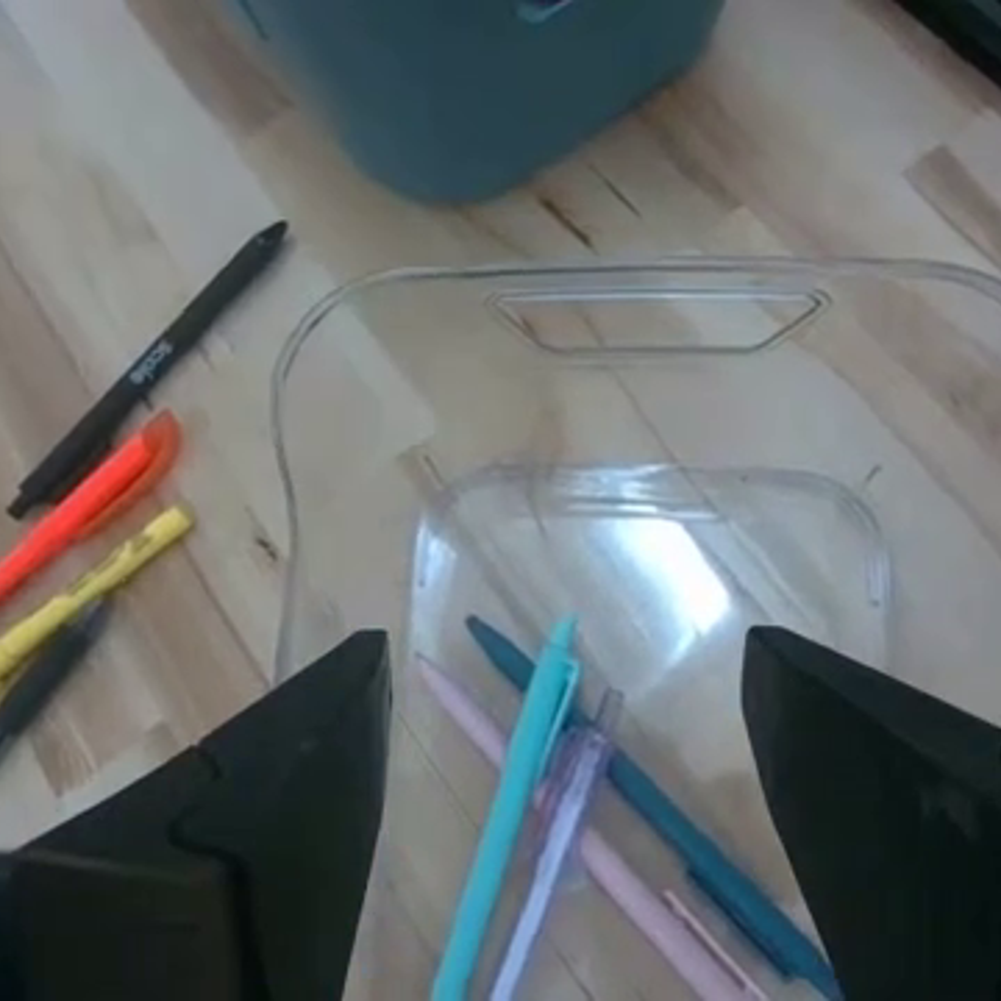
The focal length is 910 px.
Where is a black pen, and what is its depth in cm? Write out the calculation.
Location: (73, 457)
Edges: (17, 516), (285, 230)
Apparent size = sqrt((285 - 17)**2 + (516 - 230)**2) = 392 px
Real size ~ 14.2 cm
Depth = focal length * real size / apparent size = 910 * 14.2 / 392 = 33.0 cm
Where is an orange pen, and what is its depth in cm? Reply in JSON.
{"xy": [134, 468], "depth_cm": 31.6}
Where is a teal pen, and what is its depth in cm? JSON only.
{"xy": [549, 693], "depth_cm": 25.5}
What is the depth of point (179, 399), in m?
0.329
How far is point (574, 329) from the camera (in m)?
0.313
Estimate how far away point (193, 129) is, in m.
0.363
